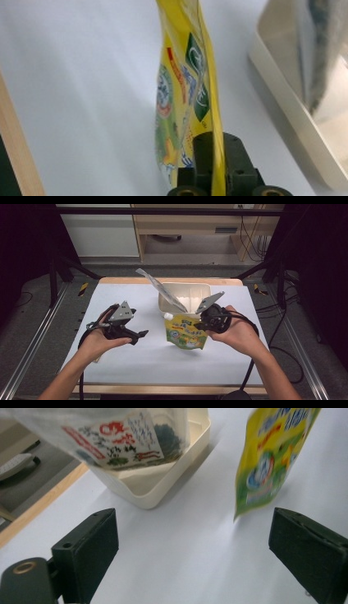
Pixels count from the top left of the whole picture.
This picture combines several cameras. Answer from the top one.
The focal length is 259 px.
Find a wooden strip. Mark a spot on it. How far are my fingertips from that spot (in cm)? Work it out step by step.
Where the fingertips would meet: at (212, 151), depth: about 11.2 cm
Wooden strip: at (12, 149), depth: about 27.5 cm
Forward = object depth - fingertip depth = 27.5 - 11.2 = 16.3 cm
Right of the fingertips: about -20.1 cm
Down from the fingertips: about 0.7 cm
Total distance = sqrt(forward^2 + right^2 + down^2) = sqrt(16.3^2 + (-20.1)^2 + 0.7^2) = 25.9 cm
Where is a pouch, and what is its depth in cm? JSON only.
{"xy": [184, 83], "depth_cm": 13.5}
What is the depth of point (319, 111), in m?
0.32
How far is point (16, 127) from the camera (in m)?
0.28
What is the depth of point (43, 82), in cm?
29.9
